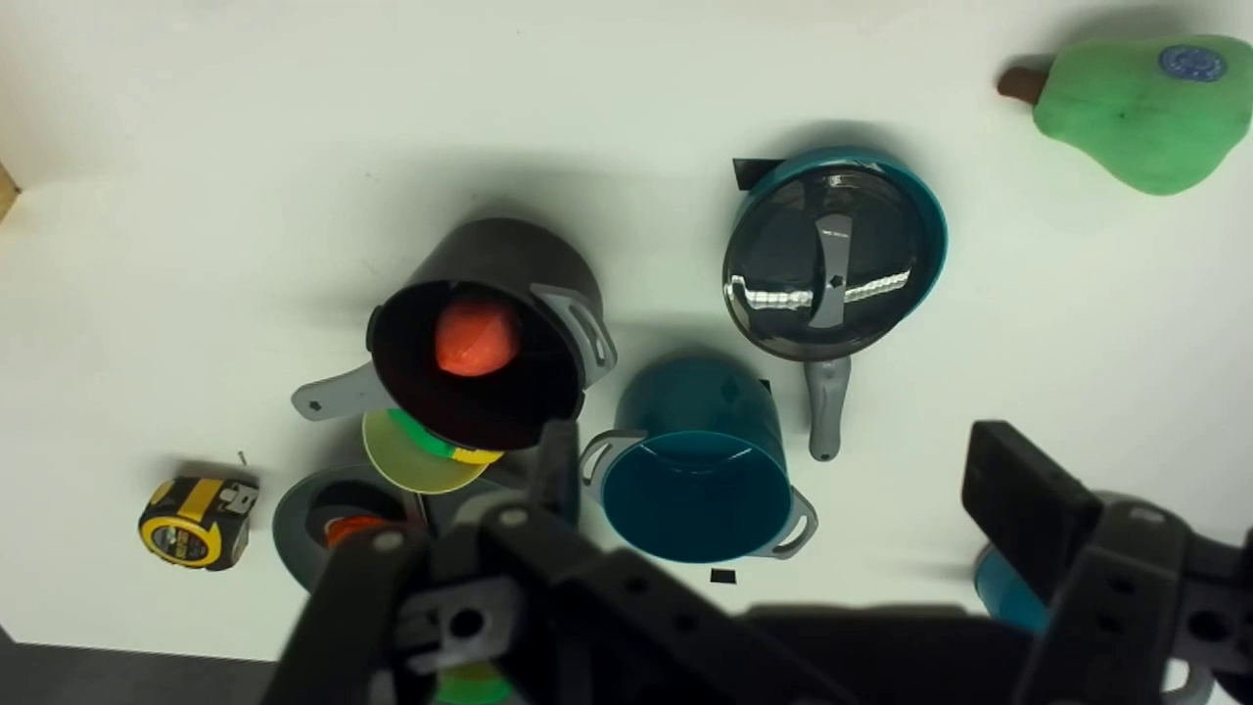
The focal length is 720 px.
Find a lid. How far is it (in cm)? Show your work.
Location: (837, 248)
Endpoints: (728, 308), (937, 211)
Apparent size = sqrt((937 - 728)^2 + (308 - 211)^2) = 230 px
True size ≈ 11.8 cm
Distance from the camera = focal length * true size / apparent size = 720 * 11.8 / 230 = 36.9 cm
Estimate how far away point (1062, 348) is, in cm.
44.1
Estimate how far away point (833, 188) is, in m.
0.37
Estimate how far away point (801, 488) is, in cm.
53.3
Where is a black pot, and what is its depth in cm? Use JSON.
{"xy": [497, 256], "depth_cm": 36.2}
